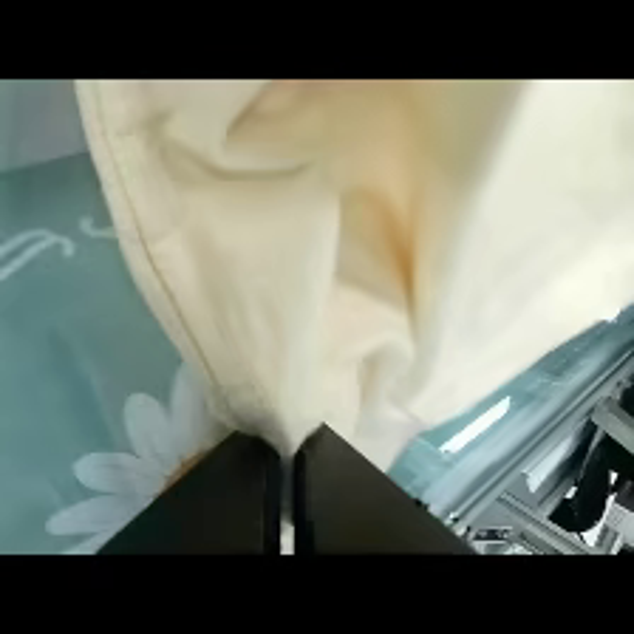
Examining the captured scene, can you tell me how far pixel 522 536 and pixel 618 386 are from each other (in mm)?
230

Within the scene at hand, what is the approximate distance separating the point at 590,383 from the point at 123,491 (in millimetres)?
504

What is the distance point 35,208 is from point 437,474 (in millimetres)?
333

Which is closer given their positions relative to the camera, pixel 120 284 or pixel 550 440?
pixel 120 284

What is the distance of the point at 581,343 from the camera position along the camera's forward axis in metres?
0.538

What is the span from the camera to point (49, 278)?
0.170 meters

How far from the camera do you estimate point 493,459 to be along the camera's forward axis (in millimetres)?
505

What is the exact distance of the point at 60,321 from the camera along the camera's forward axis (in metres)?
0.179

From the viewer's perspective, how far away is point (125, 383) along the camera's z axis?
8.12 inches

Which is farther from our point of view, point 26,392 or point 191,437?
point 191,437

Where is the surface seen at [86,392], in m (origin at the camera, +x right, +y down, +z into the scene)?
(-0.060, 0.019, 0.197)

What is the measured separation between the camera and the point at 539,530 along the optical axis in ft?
1.612

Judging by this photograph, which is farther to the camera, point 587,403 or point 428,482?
point 587,403

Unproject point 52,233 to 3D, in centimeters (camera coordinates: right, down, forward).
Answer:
(-5.9, -2.3, 16.5)

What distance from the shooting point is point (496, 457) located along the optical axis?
0.507 m

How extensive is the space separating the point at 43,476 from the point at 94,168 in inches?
3.70

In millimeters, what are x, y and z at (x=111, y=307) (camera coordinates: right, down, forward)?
(-51, -6, 189)

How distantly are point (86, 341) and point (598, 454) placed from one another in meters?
0.612

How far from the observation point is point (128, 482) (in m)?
0.228

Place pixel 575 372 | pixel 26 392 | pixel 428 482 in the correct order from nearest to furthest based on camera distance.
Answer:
pixel 26 392 < pixel 428 482 < pixel 575 372

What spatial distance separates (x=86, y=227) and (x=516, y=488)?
1.438 ft

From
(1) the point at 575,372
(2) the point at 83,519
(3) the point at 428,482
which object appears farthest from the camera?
(1) the point at 575,372

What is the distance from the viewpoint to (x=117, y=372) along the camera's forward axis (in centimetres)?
20.1
